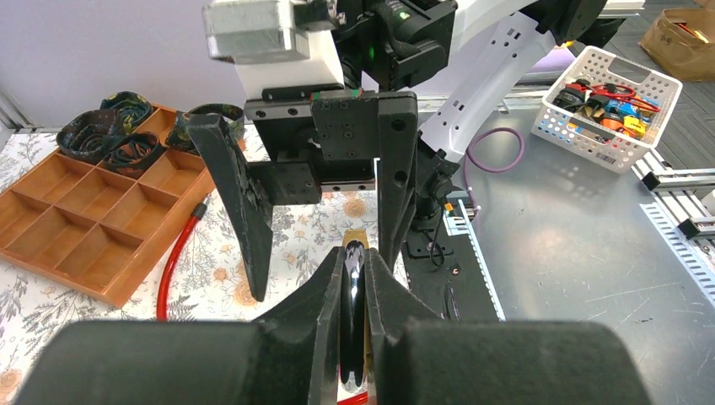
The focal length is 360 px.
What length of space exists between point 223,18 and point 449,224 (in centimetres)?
52.1

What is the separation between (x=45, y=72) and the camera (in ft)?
2.21

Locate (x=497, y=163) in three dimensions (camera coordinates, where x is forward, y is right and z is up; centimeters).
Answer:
(71.5, 27.2, 8.5)

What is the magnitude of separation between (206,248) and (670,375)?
27.04 inches

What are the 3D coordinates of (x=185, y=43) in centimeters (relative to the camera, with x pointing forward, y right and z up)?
(66.6, -32.1, 30.2)

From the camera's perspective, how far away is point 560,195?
2.207 ft

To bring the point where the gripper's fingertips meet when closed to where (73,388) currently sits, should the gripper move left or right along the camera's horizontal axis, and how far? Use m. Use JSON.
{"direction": "left", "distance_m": 0.022}

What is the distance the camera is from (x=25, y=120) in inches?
29.10

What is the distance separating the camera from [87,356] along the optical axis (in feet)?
0.10

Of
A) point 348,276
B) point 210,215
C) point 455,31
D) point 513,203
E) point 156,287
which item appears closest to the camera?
point 348,276

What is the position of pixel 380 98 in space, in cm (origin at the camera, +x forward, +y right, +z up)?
(20.0, 1.2, 6.0)

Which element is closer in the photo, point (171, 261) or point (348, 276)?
point (348, 276)

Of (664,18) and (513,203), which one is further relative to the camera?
(664,18)

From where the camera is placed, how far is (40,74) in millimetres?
676

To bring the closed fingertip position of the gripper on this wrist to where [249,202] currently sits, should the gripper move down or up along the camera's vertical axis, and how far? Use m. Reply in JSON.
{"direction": "up", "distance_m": 0.022}

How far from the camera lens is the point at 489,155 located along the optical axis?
28.69 inches

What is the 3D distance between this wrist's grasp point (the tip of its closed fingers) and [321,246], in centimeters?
43.6

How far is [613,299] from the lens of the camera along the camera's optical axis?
1.805 feet

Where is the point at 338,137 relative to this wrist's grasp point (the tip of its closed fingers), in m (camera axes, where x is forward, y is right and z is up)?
(0.074, -0.011, 0.061)

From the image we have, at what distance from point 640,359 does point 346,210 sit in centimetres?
47.7

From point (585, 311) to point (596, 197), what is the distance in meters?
0.25

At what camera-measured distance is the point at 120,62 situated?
676 millimetres

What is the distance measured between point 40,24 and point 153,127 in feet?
0.77

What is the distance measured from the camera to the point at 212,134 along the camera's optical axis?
0.685 feet

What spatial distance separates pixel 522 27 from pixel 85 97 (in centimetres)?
79.9

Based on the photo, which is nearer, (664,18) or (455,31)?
(455,31)

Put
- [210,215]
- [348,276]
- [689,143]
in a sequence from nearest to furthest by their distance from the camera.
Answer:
[348,276] → [210,215] → [689,143]
